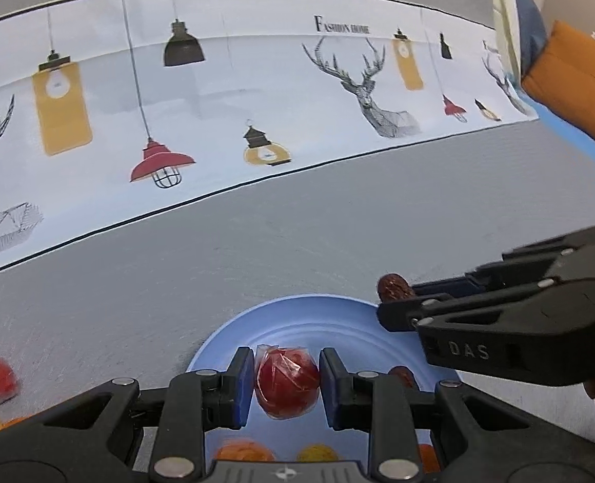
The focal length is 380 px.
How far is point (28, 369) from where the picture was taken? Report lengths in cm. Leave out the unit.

22.5

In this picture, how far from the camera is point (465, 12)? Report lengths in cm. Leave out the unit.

80.0

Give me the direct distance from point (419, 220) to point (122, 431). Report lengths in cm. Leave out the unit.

41.3

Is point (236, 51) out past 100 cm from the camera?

nope

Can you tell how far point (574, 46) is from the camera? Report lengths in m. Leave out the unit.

1.015

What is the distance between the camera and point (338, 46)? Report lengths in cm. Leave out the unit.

58.1

